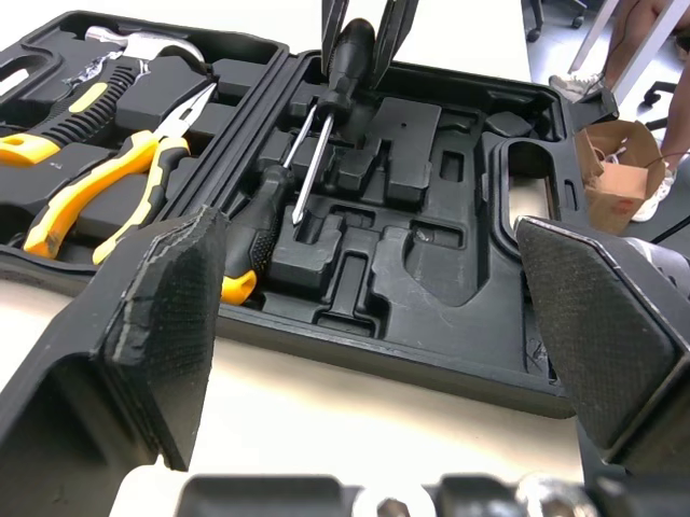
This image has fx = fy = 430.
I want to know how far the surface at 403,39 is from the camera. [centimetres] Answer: From where the picture was taken, the surface at 403,39 is about 23.1 centimetres away.
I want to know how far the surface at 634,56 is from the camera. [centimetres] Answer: From where the picture was taken, the surface at 634,56 is about 125.3 centimetres away.
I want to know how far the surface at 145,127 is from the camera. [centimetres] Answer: From where the picture was taken, the surface at 145,127 is about 25.3 centimetres away.
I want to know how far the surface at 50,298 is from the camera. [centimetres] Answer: From where the picture was taken, the surface at 50,298 is about 21.2 centimetres away.
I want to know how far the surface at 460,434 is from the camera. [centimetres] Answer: From where the picture was taken, the surface at 460,434 is about 17.2 centimetres away.
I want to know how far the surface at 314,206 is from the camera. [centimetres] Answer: From where the picture was taken, the surface at 314,206 is about 23.5 centimetres away.
